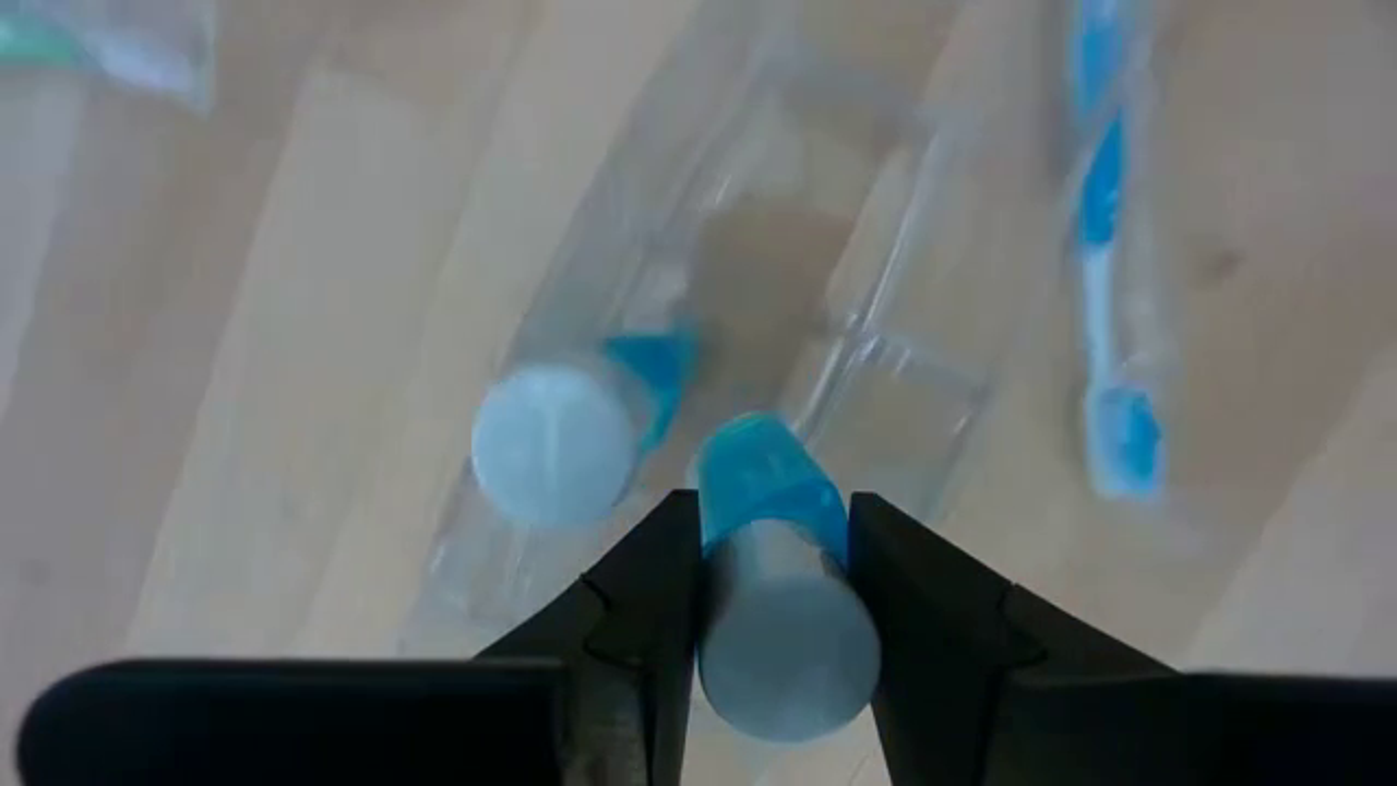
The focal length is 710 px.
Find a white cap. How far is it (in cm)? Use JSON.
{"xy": [555, 435], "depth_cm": 9.6}
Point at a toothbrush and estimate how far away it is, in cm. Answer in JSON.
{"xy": [1123, 435], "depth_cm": 17.8}
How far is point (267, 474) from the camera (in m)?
0.195
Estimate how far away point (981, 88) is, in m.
0.173
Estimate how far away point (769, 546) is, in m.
0.090
